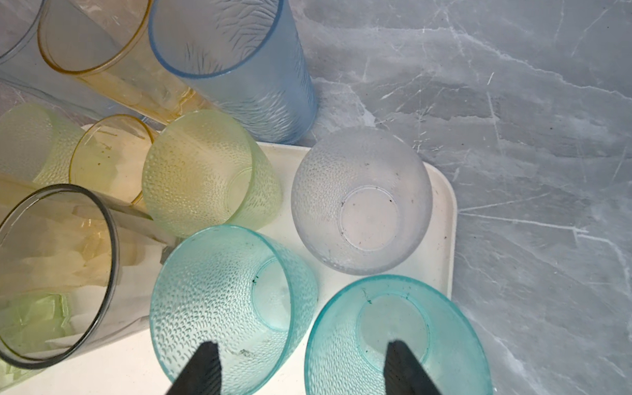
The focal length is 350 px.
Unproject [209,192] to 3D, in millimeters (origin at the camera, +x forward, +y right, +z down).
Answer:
(215, -66, -4)

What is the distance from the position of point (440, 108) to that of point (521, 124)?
0.062 meters

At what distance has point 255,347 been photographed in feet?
0.827

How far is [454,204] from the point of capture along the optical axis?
0.865ft

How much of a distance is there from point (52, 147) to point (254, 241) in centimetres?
19.1

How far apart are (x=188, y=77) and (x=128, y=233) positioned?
0.272 ft

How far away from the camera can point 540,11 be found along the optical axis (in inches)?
11.35

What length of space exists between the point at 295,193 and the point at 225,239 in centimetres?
4.8

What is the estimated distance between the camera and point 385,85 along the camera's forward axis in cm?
30.6

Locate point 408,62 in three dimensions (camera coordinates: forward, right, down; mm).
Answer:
(305, 83, -114)

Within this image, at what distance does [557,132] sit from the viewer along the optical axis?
27.1 centimetres

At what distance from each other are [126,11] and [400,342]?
26.2cm

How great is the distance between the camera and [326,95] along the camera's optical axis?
31.6cm

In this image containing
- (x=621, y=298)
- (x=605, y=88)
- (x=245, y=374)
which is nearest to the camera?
(x=245, y=374)

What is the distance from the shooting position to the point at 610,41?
0.274 meters

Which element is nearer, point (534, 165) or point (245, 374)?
point (245, 374)

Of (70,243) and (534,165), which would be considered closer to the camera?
(70,243)

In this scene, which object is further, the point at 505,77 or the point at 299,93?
the point at 505,77

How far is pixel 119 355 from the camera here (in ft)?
1.021

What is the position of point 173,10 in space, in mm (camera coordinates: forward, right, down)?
(206, -89, -110)

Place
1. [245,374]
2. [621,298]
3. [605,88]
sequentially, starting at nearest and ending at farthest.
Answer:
[245,374] → [621,298] → [605,88]

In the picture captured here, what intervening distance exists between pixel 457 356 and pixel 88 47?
0.284m

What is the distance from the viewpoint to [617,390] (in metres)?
0.241
